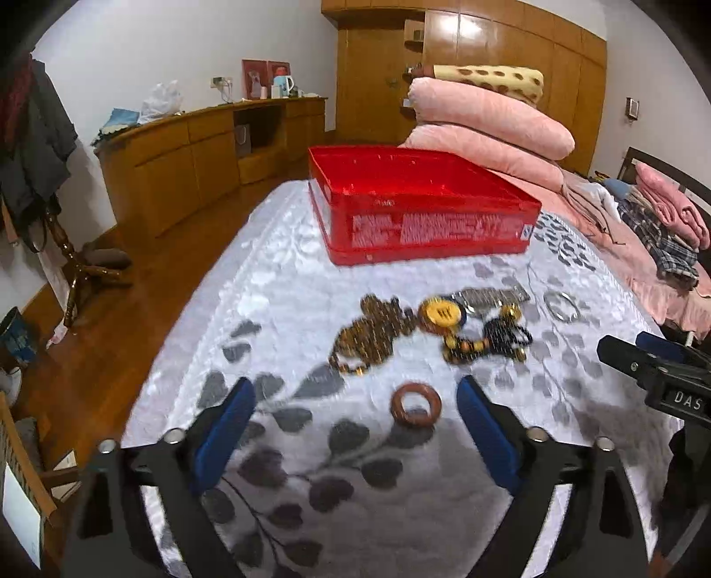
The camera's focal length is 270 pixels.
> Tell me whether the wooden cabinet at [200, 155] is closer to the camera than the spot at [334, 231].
No.
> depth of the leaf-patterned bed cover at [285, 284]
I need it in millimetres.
219mm, roughly.
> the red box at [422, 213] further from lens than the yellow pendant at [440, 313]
Yes.
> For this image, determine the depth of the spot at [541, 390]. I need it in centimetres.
I'd estimate 15.0cm.
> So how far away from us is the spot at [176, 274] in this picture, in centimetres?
Around 102.0cm.
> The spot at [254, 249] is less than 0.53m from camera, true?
Yes.
